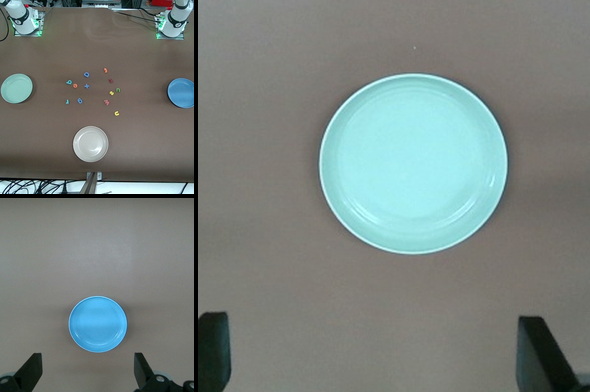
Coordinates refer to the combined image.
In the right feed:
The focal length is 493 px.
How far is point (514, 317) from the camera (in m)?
0.59
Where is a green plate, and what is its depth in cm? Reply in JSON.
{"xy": [414, 162], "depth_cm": 53.8}
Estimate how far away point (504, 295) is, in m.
0.58
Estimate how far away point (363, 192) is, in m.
0.54
